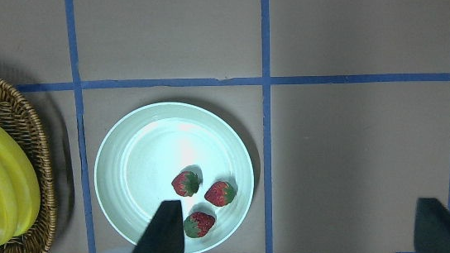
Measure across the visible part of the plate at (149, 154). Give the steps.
Physical span ≈ 19.7 cm
Edges: (96, 160), (253, 193)
Span in the image = sqrt((253 - 96)^2 + (193 - 160)^2) = 160 px
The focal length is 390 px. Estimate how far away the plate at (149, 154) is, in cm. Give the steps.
Depth = focal length * physical span / span in the image = 390 * 19.7 / 160 = 48.0 cm
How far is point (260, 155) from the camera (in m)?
0.493
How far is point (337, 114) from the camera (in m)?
0.483
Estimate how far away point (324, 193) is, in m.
0.500
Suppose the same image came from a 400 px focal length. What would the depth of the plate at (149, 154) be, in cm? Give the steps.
Depth = focal length * physical span / span in the image = 400 * 19.7 / 160 = 49.2 cm
